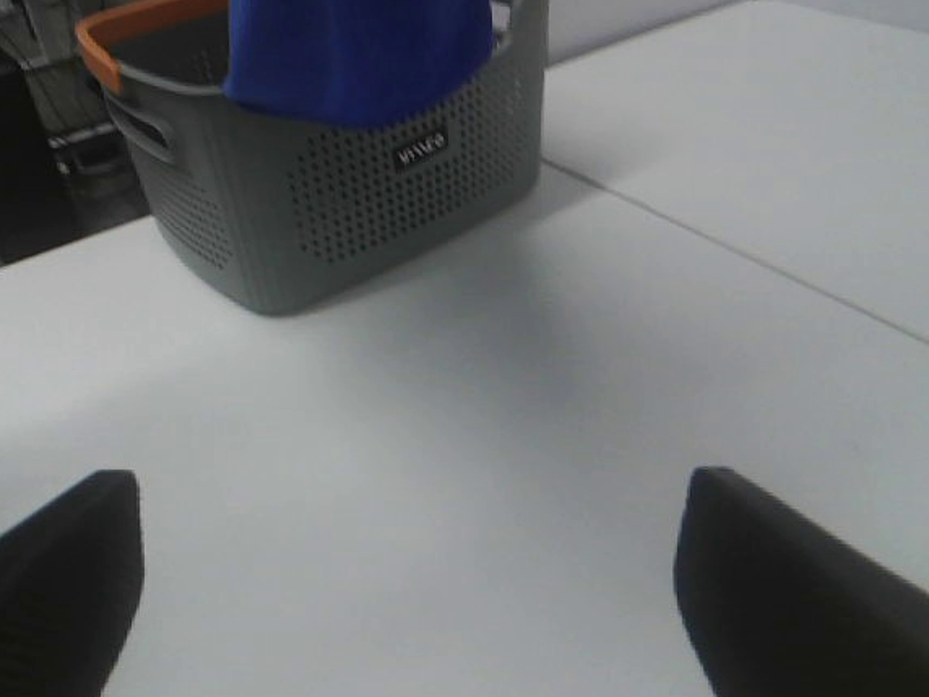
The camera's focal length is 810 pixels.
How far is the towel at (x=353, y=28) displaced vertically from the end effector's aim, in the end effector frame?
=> up 6.0 centimetres
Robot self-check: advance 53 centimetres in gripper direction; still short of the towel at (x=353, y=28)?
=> no
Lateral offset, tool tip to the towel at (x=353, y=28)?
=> left 2.3 centimetres
